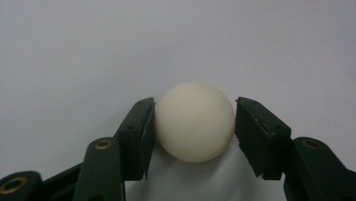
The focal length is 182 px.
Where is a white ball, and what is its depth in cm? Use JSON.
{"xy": [194, 121], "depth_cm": 7.4}
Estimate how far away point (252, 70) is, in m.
0.138
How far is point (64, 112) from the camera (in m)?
0.108
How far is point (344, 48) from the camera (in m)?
0.161
